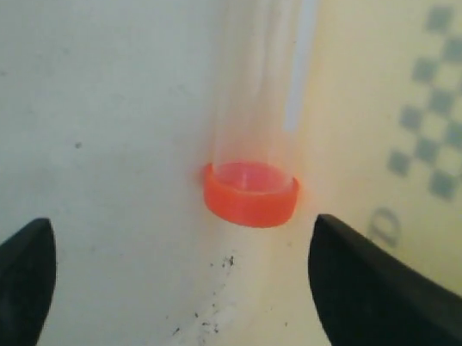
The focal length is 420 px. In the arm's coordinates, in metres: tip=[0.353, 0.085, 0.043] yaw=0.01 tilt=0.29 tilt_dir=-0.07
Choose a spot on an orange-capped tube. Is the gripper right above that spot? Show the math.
Orange-capped tube: at (269, 25)
Spot straight below the gripper: (147, 173)
Gap right in the image: about 0.046 m
Gap up in the image: about 0.055 m
Image right, in the arm's axes = (cos(yaw), sin(yaw)) = (cos(0.01), sin(0.01)) = (1.000, 0.010)
Image up, in the arm's axes = (-sin(yaw), cos(yaw)) = (-0.010, 1.000)
Move = gap right * image right + gap up * image up = 0.046 * (1.000, 0.010) + 0.055 * (-0.010, 1.000) = (0.045, 0.055) m
Target = tip + move = (0.353, 0.085) + (0.045, 0.055) = (0.398, 0.140) m
Length of the move = sqrt(0.045^2 + 0.055^2) = 0.071 m
Lined up (within 0.02 m)? 0.071 >= 0.02, so no
